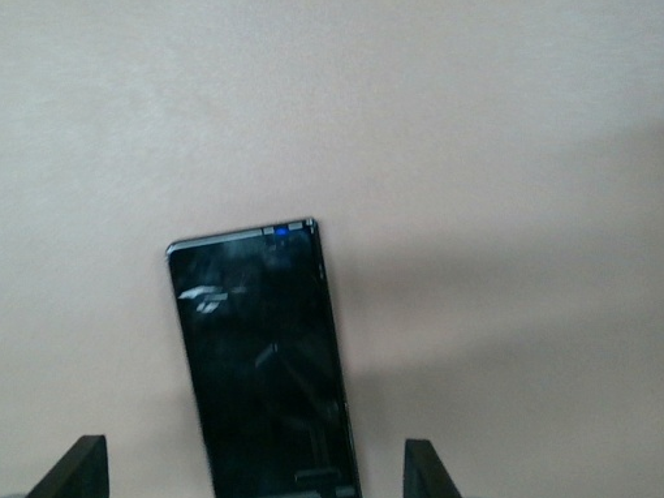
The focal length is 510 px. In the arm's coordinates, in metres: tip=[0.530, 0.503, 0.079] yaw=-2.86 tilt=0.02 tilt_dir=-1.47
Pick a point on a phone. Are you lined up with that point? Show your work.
Phone: at (251, 286)
Going straight down, the gripper lands at: (268, 378)
Offset right in the image ≈ -0.007 m
Offset up in the image ≈ 0.044 m
Image right, in the arm's axes = (cos(yaw), sin(yaw)) = (cos(-2.86), sin(-2.86)) = (-0.961, -0.278)
Image up, in the arm's axes = (-sin(yaw), cos(yaw)) = (0.278, -0.961)
Move = offset right * image right + offset up * image up = -0.007 * (-0.961, -0.278) + 0.044 * (0.278, -0.961) = (0.019, -0.040) m
New position = tip + move = (0.530, 0.503) + (0.019, -0.040) = (0.549, 0.463) m
Length of the move = sqrt(0.019^2 + (-0.040)^2) = 0.044 m
Lined up (within 0.02 m)? 0.044 >= 0.02, so no
